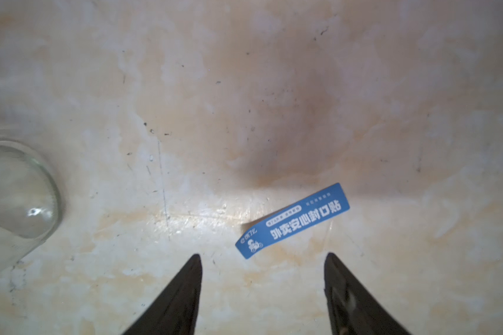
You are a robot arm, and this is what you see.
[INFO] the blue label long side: 8.2 cm.
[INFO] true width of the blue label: 2.0 cm.
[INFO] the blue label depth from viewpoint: 13.4 cm.
